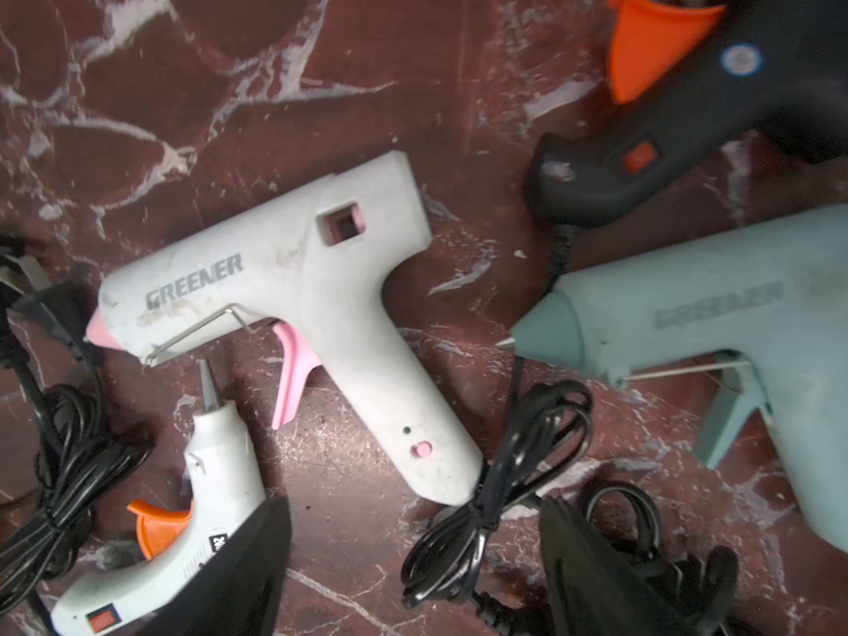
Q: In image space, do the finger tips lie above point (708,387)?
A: No.
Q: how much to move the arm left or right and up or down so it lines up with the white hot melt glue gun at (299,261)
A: Left: 0.045 meters, then up: 0.043 meters.
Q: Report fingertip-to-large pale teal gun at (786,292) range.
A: Around 0.146 meters.
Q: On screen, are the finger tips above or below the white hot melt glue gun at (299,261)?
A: Below.
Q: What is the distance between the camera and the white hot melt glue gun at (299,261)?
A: Around 0.138 meters.
